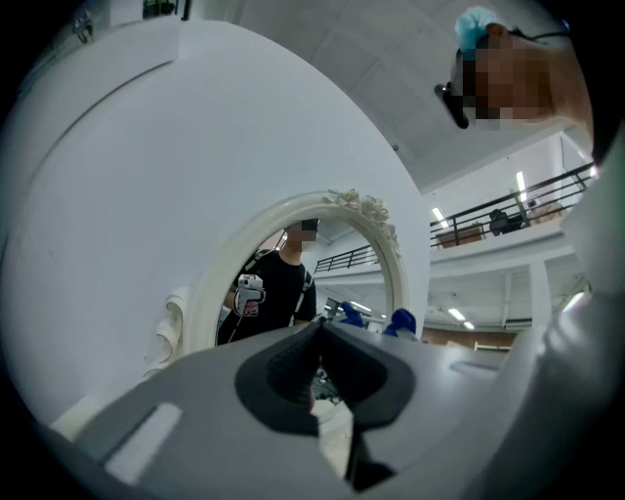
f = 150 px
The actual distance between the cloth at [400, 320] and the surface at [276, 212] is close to 35.0 centimetres.
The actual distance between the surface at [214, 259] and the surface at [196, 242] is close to 4.8 centimetres.
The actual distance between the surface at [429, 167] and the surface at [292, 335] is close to 483.6 centimetres.
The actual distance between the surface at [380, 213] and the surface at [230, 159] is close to 40.5 centimetres.
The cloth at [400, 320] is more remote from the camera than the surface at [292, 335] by 19.2 centimetres.
